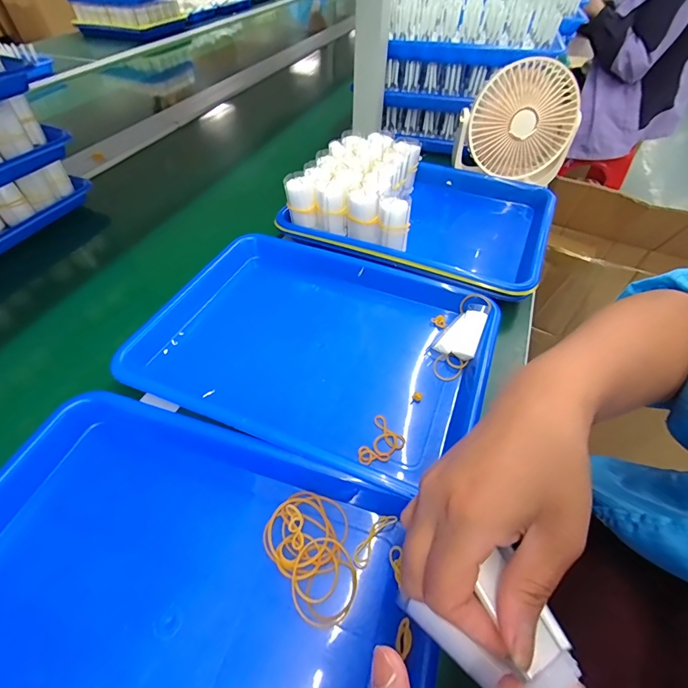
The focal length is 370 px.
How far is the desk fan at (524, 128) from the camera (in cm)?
53.8
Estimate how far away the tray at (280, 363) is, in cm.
38.3
